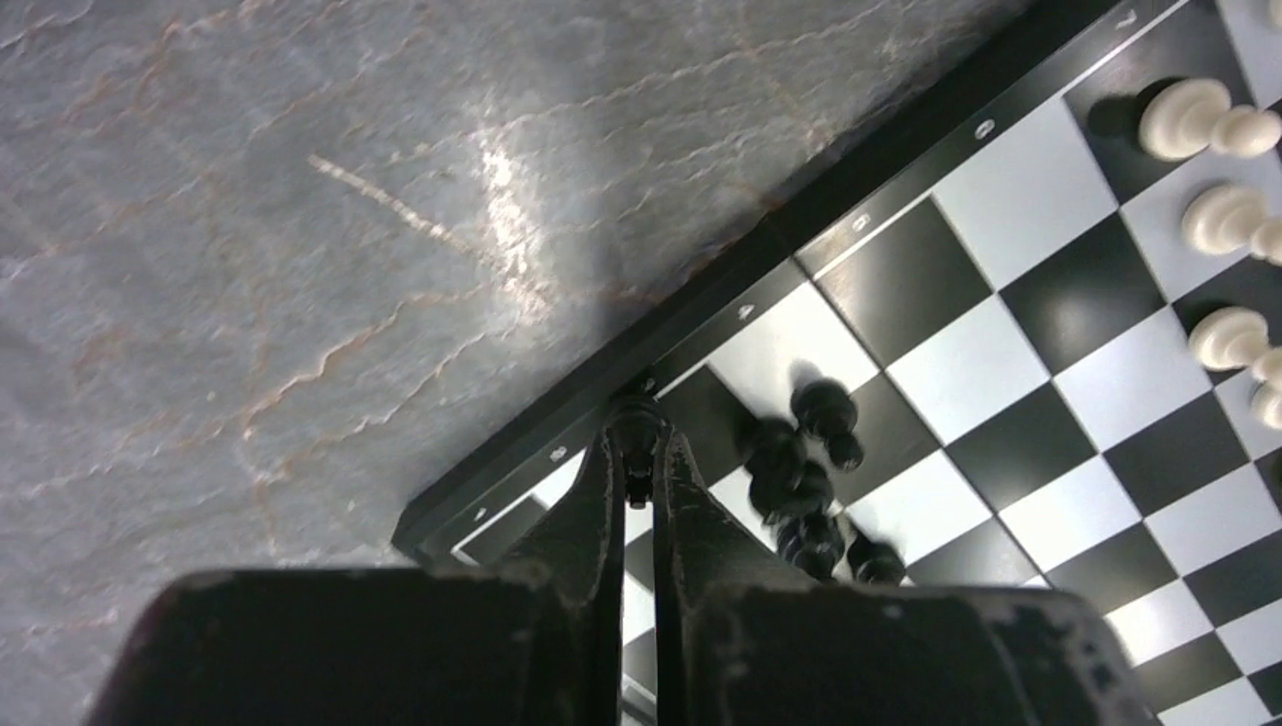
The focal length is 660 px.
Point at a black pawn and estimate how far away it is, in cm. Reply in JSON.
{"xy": [826, 412], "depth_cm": 16.5}
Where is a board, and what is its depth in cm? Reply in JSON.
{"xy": [977, 279], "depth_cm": 15.6}
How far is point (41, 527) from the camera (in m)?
0.21
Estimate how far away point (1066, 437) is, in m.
0.18
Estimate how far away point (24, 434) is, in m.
0.19
